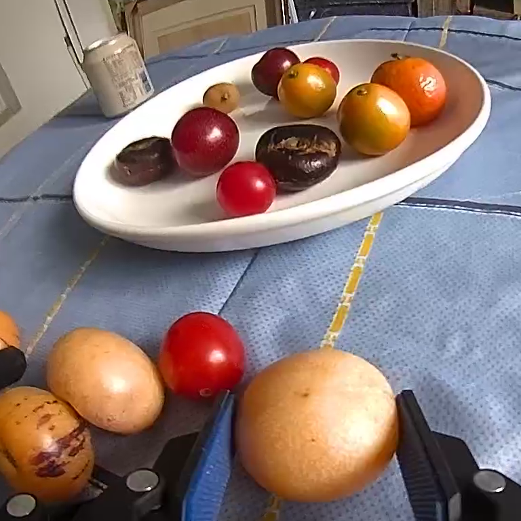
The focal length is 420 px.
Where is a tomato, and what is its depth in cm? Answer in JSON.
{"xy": [202, 355], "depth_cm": 13.1}
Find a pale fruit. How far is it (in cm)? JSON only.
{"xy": [317, 426], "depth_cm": 10.0}
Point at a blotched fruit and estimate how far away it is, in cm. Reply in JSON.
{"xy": [39, 443], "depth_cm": 10.7}
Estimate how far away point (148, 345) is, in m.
0.17
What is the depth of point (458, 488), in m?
0.07
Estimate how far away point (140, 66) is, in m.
0.38
